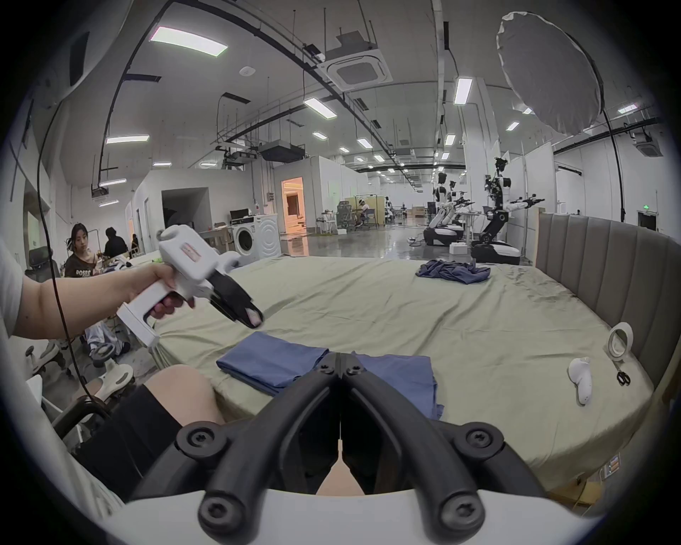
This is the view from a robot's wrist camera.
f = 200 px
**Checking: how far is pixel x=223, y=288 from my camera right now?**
28.9 centimetres.

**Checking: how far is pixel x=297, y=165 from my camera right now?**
735.5 centimetres.

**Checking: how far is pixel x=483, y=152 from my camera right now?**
432.6 centimetres.

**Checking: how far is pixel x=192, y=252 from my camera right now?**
27.0 centimetres.

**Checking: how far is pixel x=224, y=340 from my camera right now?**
48.8 centimetres.

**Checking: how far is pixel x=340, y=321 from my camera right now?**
57.5 centimetres.

